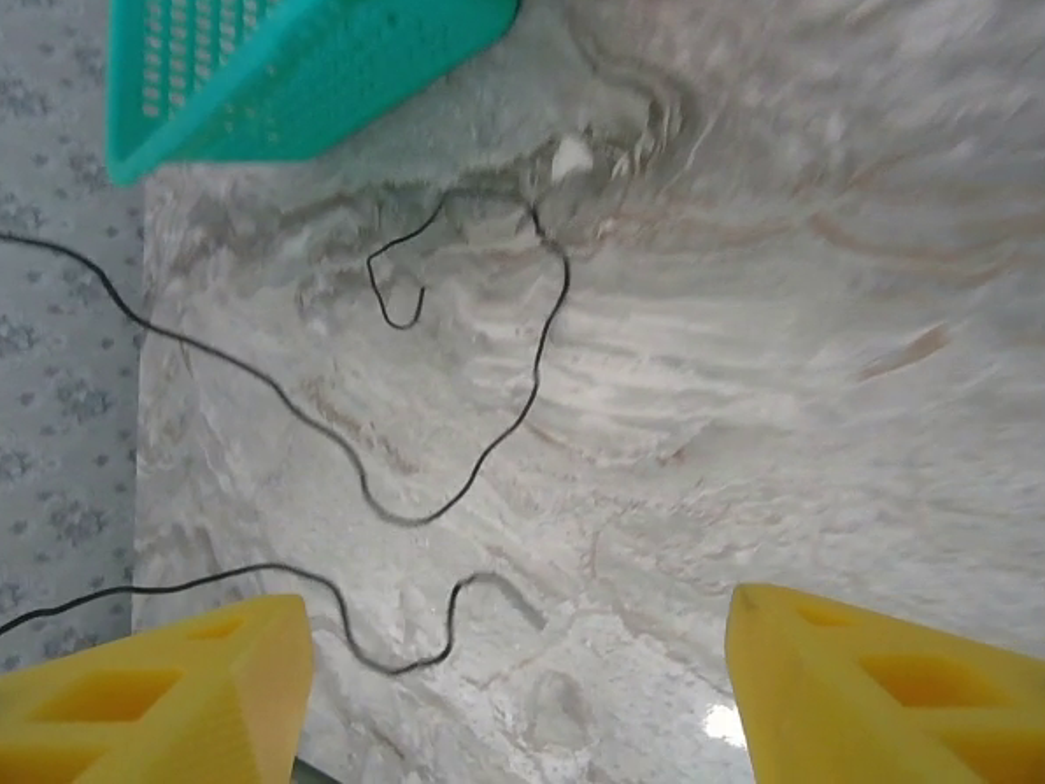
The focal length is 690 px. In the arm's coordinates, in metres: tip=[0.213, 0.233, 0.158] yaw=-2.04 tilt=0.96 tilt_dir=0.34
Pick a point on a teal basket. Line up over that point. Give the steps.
Teal basket: pixel (256, 51)
Spot straight below the gripper: (881, 540)
Gap right in the image: about -0.157 m
Gap up in the image: about 0.175 m
Image right, in the arm's axes = (cos(yaw), sin(yaw)) = (cos(-2.04), sin(-2.04)) = (-0.452, -0.892)
Image up, in the arm's axes = (-sin(yaw), cos(yaw)) = (0.892, -0.452)
Move = gap right * image right + gap up * image up = -0.157 * (-0.452, -0.892) + 0.175 * (0.892, -0.452) = (0.227, 0.061) m
Target = tip + move = (0.213, 0.233) + (0.227, 0.061) = (0.440, 0.294) m
Distance to move = sqrt(0.227^2 + 0.061^2) = 0.235 m
Lined up to begin with (within 0.02 m)? 0.235 >= 0.02, so no
